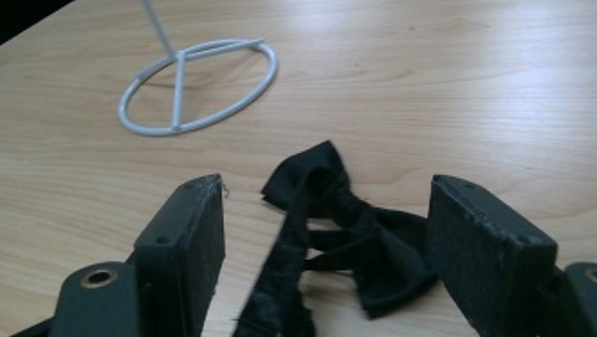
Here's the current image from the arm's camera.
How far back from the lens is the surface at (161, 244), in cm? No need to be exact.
About 7cm from the camera.
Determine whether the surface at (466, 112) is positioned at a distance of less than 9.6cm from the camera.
No.
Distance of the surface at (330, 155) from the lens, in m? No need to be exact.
The camera is 0.21m from the surface at (330, 155).
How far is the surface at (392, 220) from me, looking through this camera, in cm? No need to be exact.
Depth: 17cm.
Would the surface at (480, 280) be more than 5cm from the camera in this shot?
Yes.
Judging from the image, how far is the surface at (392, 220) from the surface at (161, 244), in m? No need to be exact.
Approximately 0.12m.
